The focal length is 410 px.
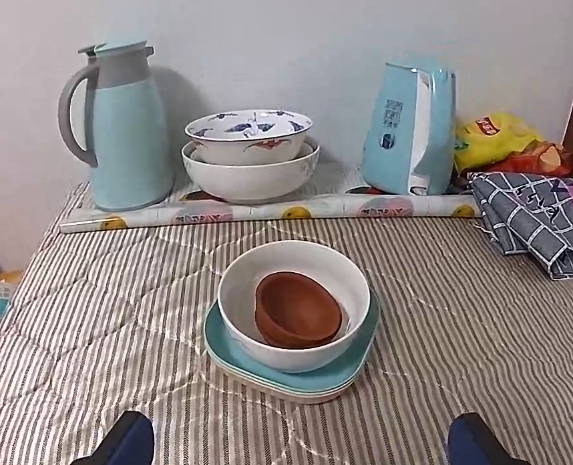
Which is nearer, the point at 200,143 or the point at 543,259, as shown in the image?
the point at 543,259

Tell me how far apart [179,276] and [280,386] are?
0.21m

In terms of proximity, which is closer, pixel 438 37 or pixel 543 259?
pixel 543 259

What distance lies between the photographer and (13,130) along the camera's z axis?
608 millimetres

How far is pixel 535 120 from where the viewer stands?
0.72 meters

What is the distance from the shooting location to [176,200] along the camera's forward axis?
1.972 ft

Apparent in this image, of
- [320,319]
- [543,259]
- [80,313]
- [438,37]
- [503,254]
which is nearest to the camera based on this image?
[320,319]

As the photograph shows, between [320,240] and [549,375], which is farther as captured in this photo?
[320,240]

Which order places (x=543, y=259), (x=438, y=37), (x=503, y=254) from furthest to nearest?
(x=438, y=37) > (x=503, y=254) > (x=543, y=259)

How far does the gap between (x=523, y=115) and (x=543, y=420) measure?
639mm

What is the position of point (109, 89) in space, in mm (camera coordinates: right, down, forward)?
(-232, -198, 489)

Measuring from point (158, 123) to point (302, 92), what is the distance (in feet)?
0.80

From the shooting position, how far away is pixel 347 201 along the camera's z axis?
1.812ft

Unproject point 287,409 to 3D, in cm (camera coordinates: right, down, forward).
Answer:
(0.0, 14.5, 31.4)

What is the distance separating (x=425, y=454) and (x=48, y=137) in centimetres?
72.9

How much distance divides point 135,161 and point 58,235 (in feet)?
0.51

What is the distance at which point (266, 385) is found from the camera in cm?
30.1

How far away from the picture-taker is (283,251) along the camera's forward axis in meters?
0.37

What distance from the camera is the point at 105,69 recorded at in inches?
18.86

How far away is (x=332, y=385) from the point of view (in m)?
0.31

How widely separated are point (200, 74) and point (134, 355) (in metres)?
0.46

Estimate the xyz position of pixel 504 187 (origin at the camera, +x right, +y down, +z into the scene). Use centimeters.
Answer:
(31.5, -7.6, 54.0)

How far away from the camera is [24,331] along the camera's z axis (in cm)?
37.6
